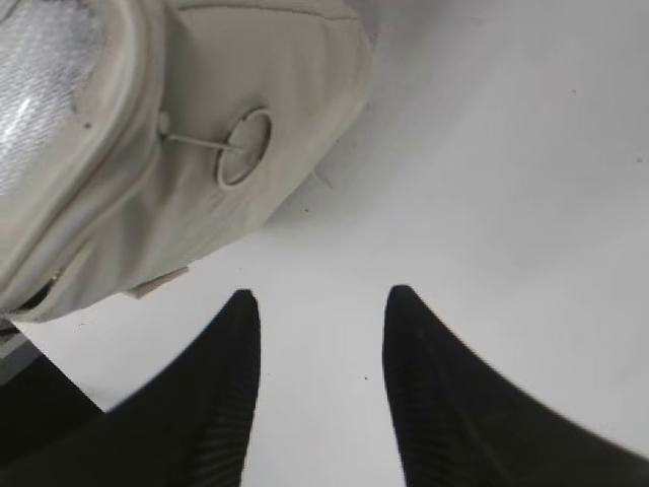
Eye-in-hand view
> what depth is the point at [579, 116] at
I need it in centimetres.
22.7 centimetres
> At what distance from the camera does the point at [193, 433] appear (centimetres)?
6.6 centimetres
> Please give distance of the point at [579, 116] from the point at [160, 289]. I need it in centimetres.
24.6 centimetres
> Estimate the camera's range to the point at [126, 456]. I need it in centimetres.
6.0 centimetres
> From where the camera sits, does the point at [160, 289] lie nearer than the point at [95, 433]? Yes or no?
no
